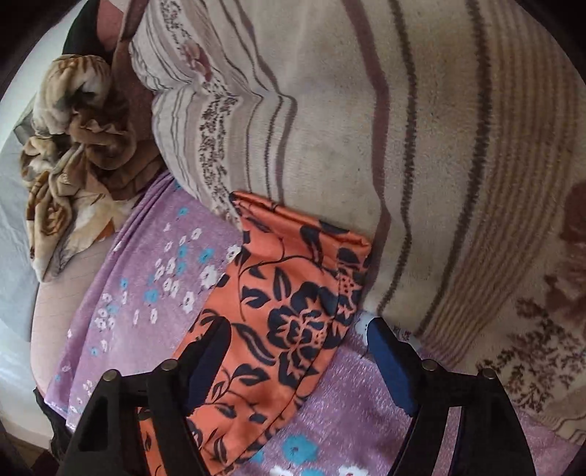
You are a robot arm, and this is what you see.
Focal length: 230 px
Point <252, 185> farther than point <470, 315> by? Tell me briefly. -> 3.2 inches more distance.
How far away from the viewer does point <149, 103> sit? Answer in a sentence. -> The camera is 10.3 inches from point <149, 103>.
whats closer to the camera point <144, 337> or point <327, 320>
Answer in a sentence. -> Point <327, 320> is nearer the lens.
